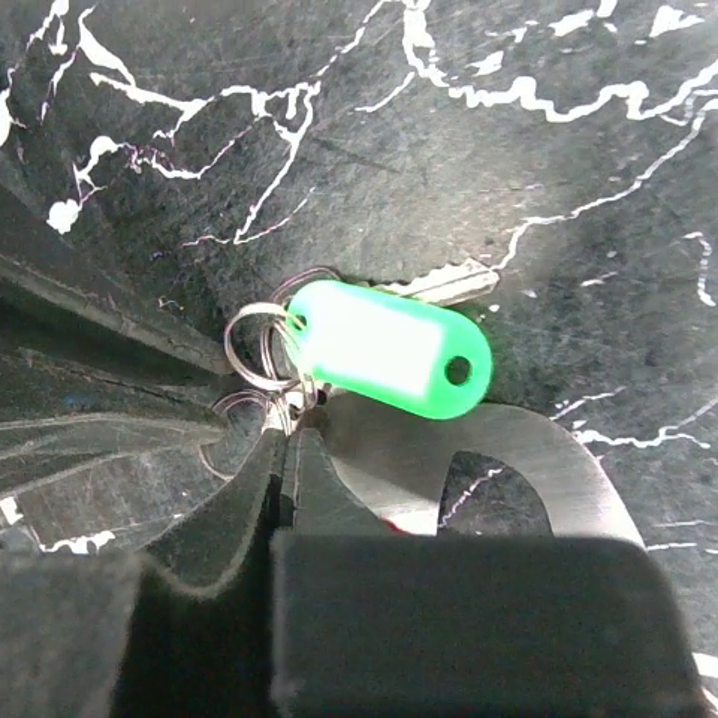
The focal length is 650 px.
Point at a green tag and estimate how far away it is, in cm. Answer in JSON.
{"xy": [389, 347], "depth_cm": 13.4}
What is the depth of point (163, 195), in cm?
16.4
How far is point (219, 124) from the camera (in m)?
0.15
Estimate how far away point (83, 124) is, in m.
0.17
